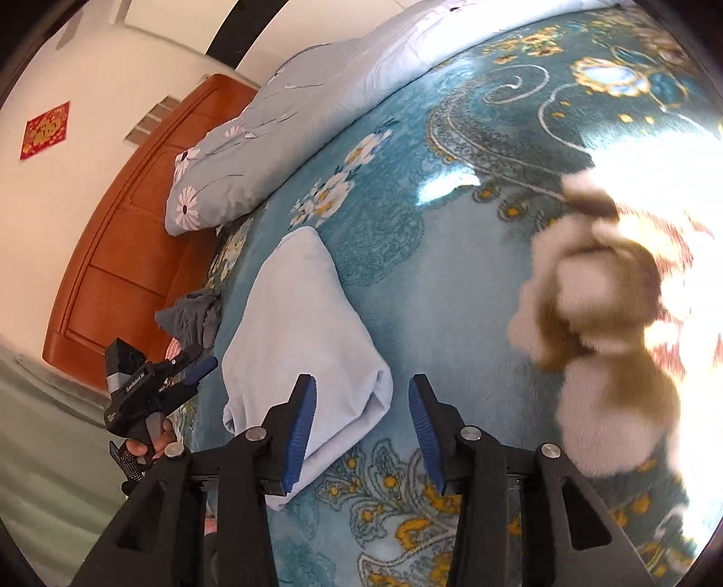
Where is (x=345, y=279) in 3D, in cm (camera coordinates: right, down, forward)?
(-1.3, -2.7, 24.1)

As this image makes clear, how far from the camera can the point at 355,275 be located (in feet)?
0.758

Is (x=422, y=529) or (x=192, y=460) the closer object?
(x=192, y=460)

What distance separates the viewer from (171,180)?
882 millimetres

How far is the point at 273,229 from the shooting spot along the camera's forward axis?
0.505 m

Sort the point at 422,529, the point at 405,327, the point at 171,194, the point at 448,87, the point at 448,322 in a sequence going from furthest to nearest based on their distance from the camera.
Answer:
the point at 171,194 → the point at 448,87 → the point at 405,327 → the point at 448,322 → the point at 422,529

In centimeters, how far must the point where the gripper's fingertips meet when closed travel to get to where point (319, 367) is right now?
5.0

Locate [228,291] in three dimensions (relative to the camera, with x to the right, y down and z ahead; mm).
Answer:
(-305, -45, 589)

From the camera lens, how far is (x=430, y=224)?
0.184 meters

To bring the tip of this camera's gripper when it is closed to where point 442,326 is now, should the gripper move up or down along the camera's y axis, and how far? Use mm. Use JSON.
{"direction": "up", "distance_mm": 28}

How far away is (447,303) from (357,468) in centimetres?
11.2

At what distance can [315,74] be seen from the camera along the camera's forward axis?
79.2 centimetres

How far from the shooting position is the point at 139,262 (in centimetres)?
79.2

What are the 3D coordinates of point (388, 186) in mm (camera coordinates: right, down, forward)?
(28, -121, 250)

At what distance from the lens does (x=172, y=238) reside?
0.884 meters

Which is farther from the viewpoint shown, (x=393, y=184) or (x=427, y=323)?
(x=393, y=184)

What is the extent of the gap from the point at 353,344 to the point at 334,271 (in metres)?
0.096

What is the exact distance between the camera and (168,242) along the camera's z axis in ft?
2.861

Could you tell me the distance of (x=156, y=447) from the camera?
234mm

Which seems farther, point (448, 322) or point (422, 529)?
point (448, 322)

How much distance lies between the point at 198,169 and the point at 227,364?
81.6 cm

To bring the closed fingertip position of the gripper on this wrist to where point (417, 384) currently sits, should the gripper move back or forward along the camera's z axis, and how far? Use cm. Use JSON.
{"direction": "back", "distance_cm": 2.2}

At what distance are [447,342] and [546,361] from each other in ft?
0.182

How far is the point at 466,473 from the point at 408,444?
0.246 feet

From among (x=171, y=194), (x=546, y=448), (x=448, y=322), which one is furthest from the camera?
(x=171, y=194)

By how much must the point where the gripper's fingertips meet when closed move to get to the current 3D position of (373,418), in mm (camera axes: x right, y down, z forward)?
(6, 25, 21)

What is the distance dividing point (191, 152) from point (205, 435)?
0.970 metres
